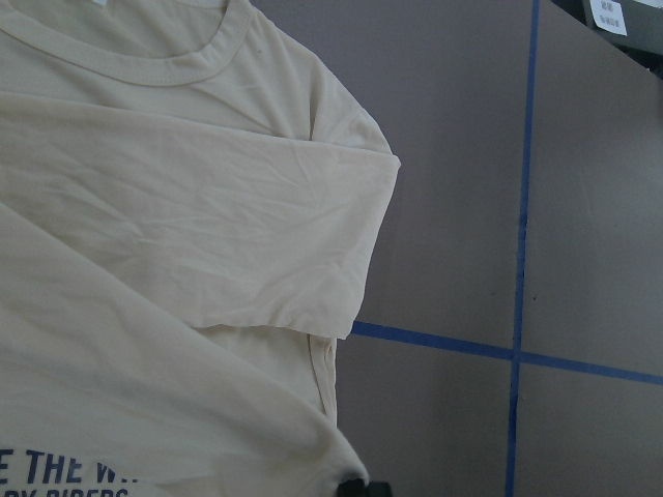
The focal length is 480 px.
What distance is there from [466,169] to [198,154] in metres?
0.24

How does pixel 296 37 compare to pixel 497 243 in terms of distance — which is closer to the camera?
pixel 296 37

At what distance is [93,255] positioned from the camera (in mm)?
277

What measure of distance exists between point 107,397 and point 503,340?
0.34m

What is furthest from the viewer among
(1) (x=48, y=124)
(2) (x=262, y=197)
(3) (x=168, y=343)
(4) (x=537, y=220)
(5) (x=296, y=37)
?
(4) (x=537, y=220)

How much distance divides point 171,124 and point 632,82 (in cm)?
58.0

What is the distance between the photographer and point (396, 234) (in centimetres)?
39.0

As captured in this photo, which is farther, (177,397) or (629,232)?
(629,232)

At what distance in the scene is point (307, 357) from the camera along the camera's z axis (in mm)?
335

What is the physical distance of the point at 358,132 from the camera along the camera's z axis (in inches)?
15.04

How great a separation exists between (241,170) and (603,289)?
16.24 inches

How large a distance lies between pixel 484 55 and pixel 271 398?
0.41 m

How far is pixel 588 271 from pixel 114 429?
47.4 cm

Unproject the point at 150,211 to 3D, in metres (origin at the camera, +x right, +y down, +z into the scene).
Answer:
(-0.112, -0.024, 0.297)

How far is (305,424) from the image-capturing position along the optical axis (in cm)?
19.4

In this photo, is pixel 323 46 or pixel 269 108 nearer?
pixel 269 108

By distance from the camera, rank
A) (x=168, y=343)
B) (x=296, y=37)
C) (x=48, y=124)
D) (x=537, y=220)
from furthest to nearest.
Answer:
1. (x=537, y=220)
2. (x=296, y=37)
3. (x=48, y=124)
4. (x=168, y=343)

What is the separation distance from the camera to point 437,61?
0.44 metres

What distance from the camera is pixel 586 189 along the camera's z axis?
20.73 inches

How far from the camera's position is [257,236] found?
0.33 metres

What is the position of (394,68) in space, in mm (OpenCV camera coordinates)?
(53, -156, 412)

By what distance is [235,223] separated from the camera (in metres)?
0.32

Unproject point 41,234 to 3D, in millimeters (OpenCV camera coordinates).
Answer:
(-135, -8, 224)
